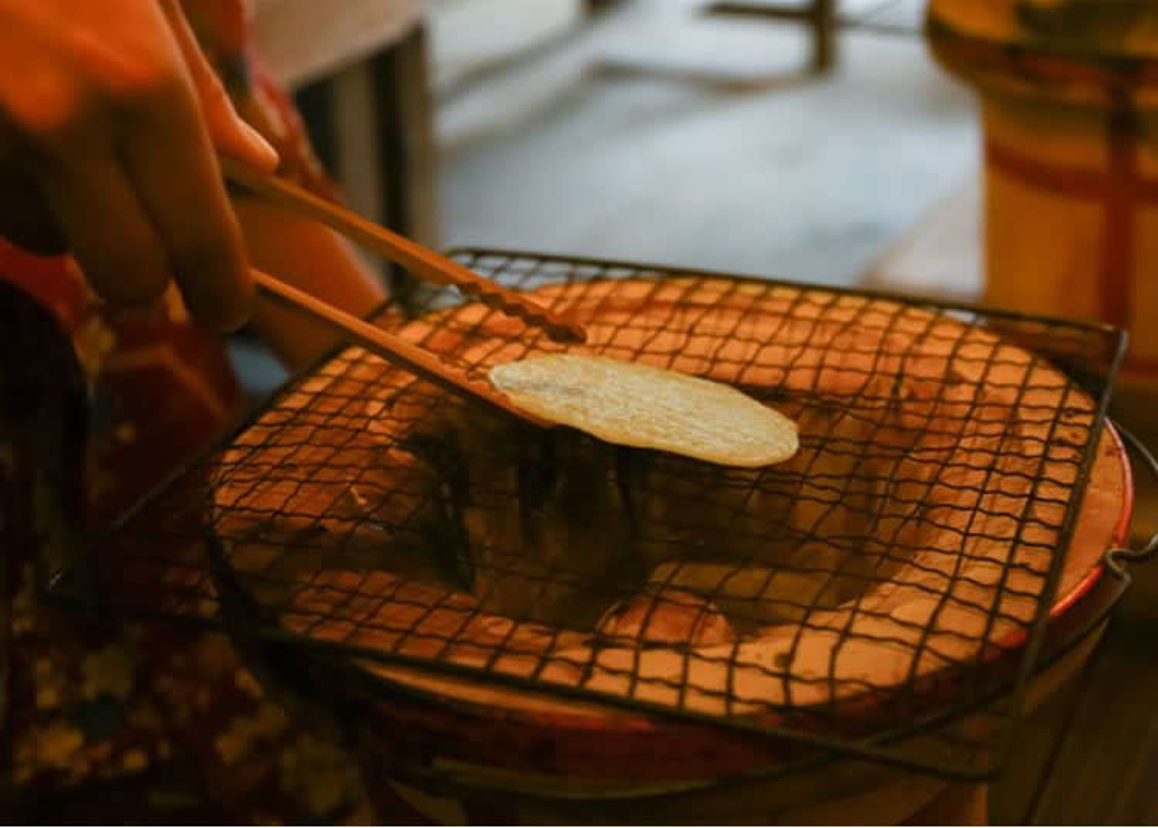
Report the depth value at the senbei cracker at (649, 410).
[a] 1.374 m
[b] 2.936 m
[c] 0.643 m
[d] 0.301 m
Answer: [c] 0.643 m
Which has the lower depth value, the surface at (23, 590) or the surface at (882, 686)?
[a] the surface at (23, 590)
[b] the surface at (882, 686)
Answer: [b] the surface at (882, 686)
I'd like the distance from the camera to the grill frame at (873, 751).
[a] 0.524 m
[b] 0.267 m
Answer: [a] 0.524 m
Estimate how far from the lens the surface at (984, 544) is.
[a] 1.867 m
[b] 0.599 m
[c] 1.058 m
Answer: [b] 0.599 m
